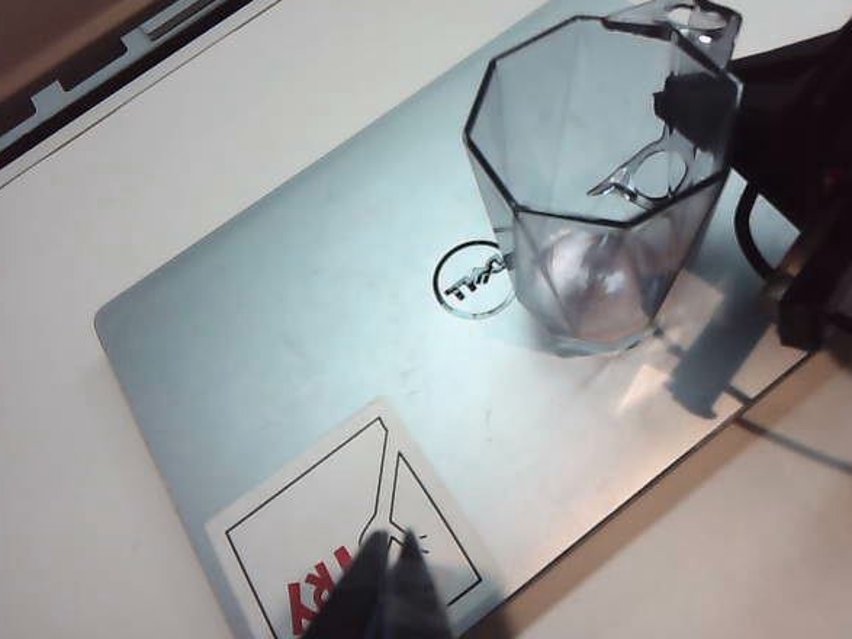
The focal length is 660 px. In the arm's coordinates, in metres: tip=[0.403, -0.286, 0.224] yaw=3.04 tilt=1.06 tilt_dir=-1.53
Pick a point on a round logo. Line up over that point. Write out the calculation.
Round logo: pixel (472, 289)
Where the gripper would land: below the picture
Offset right in the picture ≈ -0.021 m
Offset up in the picture ≈ 0.138 m
Picture right, in the arm's axes = (cos(yaw), sin(yaw)) = (cos(3.04), sin(3.04)) = (-0.995, 0.101)
Picture up, in the arm's axes = (-sin(yaw), cos(yaw)) = (-0.101, -0.995)
Move = offset right * picture right + offset up * picture up = -0.021 * (-0.995, 0.101) + 0.138 * (-0.101, -0.995) = (0.007, -0.139) m
Target = tip + move = (0.403, -0.286) + (0.007, -0.139) = (0.410, -0.425) m
Length of the move = sqrt(0.007^2 + (-0.139)^2) = 0.139 m
Already lined up (within 0.02 m)? 0.139 >= 0.02, so no
